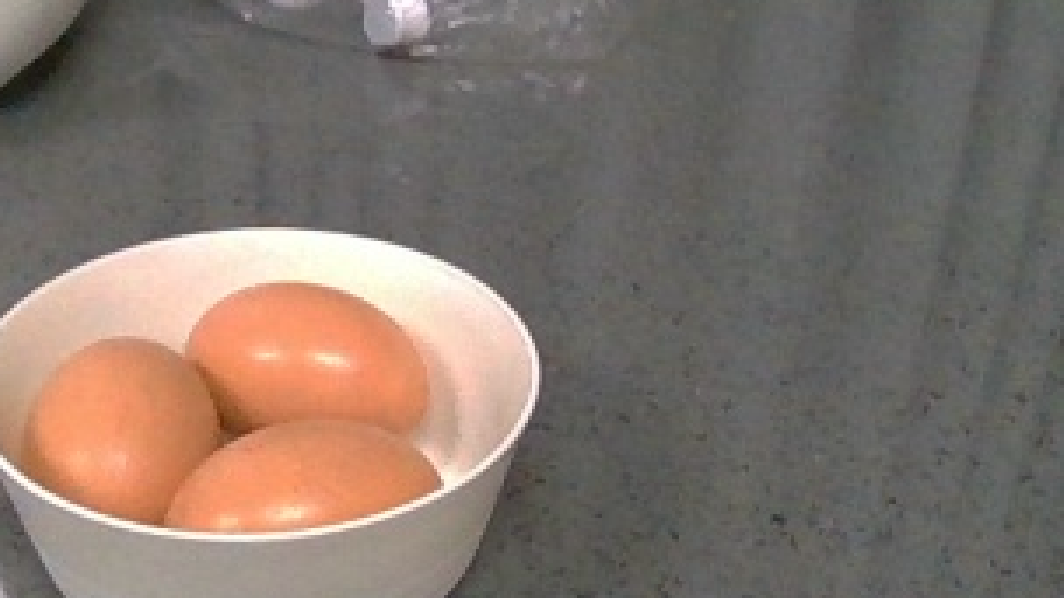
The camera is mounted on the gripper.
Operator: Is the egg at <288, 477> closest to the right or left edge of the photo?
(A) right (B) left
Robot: B
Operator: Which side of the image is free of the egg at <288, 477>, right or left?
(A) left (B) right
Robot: B
